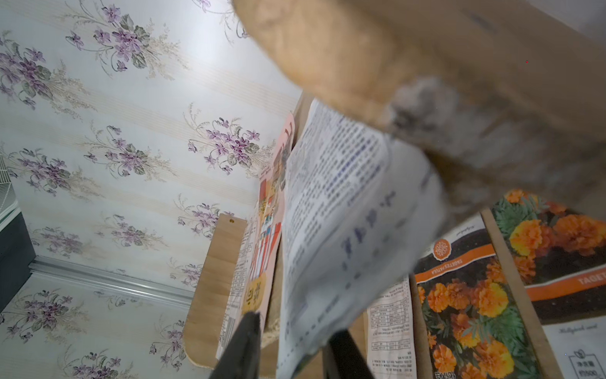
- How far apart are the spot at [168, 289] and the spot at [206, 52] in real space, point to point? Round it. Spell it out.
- sixty-six centimetres
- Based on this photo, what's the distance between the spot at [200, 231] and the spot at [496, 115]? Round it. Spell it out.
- sixty-six centimetres
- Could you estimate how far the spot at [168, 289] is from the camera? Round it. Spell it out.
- seventy-six centimetres
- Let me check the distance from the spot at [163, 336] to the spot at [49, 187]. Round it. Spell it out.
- forty-six centimetres
